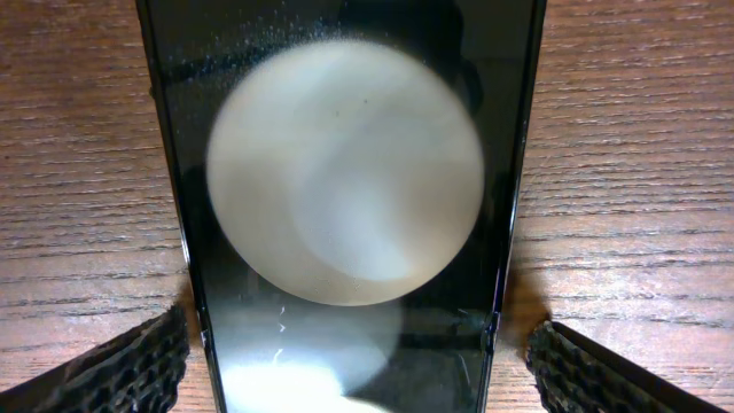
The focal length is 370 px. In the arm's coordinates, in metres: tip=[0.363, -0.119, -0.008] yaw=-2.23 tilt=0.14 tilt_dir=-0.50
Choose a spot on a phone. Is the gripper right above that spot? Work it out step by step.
Phone: at (396, 355)
Going straight down, the gripper lands at: (363, 336)
Offset right in the picture ~ 0.008 m
Offset up in the picture ~ -0.006 m
Picture right, in the arm's axes = (cos(yaw), sin(yaw)) = (cos(-2.23), sin(-2.23)) = (-0.612, -0.790)
Picture up, in the arm's axes = (-sin(yaw), cos(yaw)) = (0.790, -0.612)
Move = offset right * picture right + offset up * picture up = 0.008 * (-0.612, -0.790) + (-0.006) * (0.790, -0.612) = (-0.010, -0.003) m
Target = tip + move = (0.363, -0.119) + (-0.010, -0.003) = (0.353, -0.122) m
Length of the move = sqrt((-0.010)**2 + (-0.003)**2) = 0.010 m
Lined up (within 0.02 m)? 0.010 < 0.02, so yes
